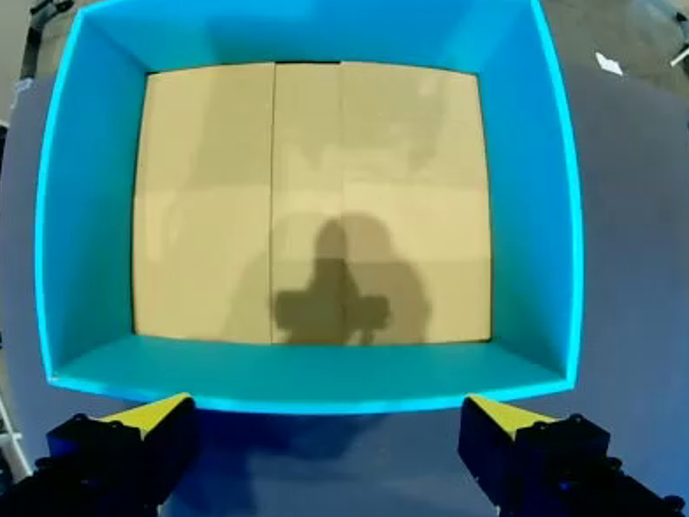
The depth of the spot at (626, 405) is 14.2 in.
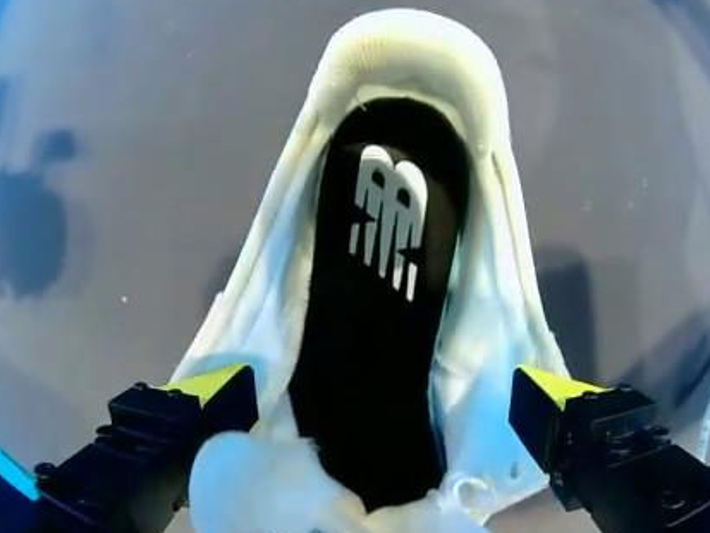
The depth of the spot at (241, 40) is 7.3 in.
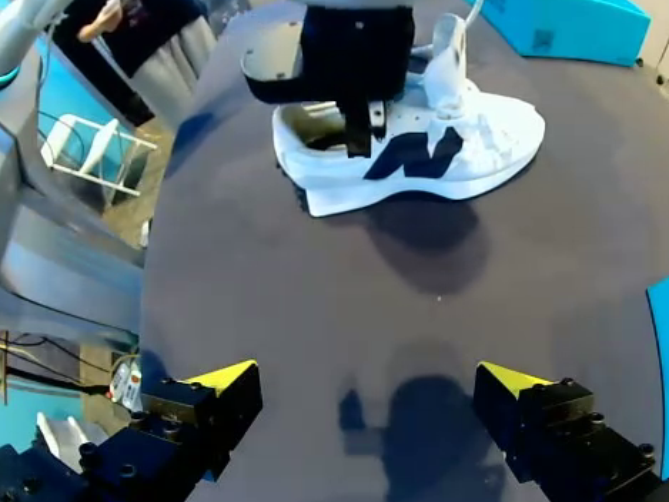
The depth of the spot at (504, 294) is 9.7 in.
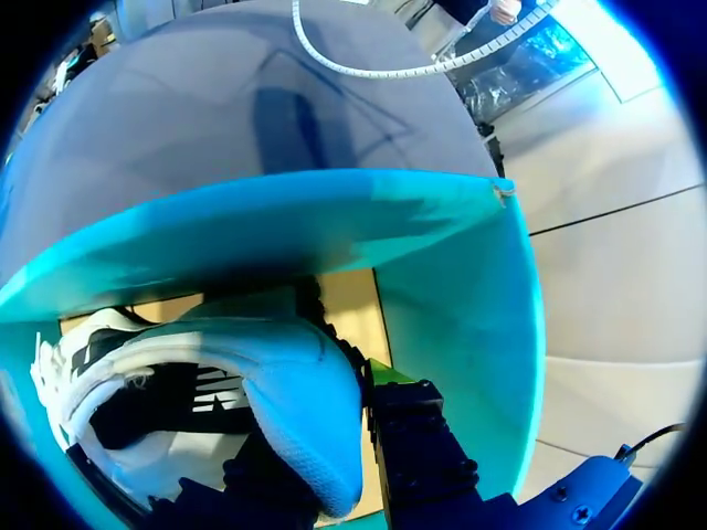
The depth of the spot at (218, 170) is 6.7 in.
